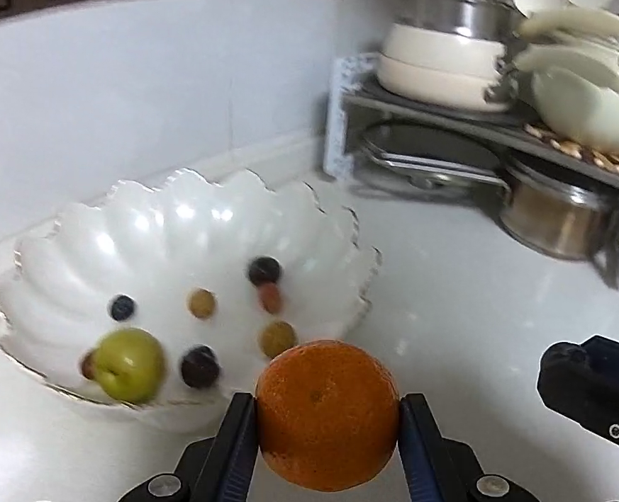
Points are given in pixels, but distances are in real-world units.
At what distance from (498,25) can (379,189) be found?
26.7 cm

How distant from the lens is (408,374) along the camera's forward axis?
303 millimetres

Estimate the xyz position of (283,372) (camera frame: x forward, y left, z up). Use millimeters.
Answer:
(117, 7, -33)

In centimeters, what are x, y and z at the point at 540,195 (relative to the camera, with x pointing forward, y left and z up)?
(42.9, -25.2, 6.6)

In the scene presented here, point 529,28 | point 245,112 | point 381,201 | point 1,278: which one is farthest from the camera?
point 381,201

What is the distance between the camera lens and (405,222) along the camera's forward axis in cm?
50.0

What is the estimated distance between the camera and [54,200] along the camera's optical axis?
0.355 meters

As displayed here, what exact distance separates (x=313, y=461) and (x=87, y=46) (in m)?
0.375

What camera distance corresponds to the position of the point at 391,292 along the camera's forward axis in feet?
1.271

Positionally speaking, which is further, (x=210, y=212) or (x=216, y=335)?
(x=210, y=212)

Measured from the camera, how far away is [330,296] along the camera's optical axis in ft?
1.055

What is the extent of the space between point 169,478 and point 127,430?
0.686 ft

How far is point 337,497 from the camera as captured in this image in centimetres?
22.1

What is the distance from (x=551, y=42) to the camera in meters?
0.394

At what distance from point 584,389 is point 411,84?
1.357 feet

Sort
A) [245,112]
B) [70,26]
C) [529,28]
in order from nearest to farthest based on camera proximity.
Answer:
[70,26], [529,28], [245,112]

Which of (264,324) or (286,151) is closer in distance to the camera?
(264,324)

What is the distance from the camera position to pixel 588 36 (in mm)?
348

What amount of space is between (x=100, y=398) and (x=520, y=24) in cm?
54.3

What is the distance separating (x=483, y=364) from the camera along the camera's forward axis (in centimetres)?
31.3

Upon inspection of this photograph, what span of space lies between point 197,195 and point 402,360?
246 mm

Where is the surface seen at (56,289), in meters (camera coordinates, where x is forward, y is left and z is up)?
(0.315, 0.208, -0.027)

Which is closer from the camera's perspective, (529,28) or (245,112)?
(529,28)
